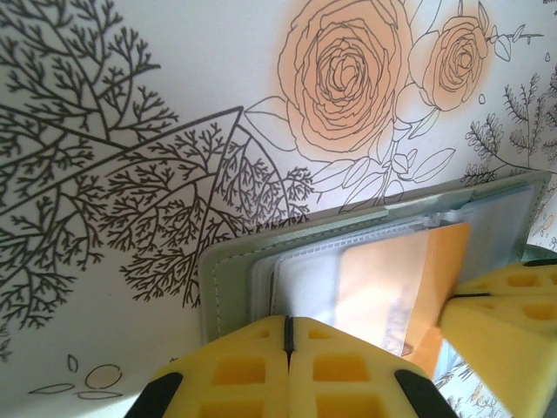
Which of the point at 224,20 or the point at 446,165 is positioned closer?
the point at 224,20

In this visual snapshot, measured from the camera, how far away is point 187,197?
0.071 metres

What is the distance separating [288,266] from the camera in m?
0.090

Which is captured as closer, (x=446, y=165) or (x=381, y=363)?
(x=381, y=363)

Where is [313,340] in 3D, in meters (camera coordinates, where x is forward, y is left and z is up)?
(0.076, -0.007, -0.029)

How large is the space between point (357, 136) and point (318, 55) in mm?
24

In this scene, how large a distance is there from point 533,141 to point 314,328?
129 millimetres

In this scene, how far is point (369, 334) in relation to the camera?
0.116 metres

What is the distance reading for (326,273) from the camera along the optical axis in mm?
98

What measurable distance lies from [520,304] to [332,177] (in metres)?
0.080

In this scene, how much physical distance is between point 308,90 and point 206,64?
0.024 m

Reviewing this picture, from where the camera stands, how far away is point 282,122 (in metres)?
0.076

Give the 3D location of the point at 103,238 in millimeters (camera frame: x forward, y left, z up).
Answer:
(65, 35, -6)

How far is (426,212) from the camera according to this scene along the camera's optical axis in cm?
11.5

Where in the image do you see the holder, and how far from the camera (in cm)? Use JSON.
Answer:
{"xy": [228, 282], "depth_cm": 8.4}

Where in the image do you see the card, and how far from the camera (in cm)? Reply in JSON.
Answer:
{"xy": [409, 279], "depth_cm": 11.6}

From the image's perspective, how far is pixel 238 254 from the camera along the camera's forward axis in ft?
0.270

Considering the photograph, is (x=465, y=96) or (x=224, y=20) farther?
(x=465, y=96)

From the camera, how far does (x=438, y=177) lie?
0.116 m
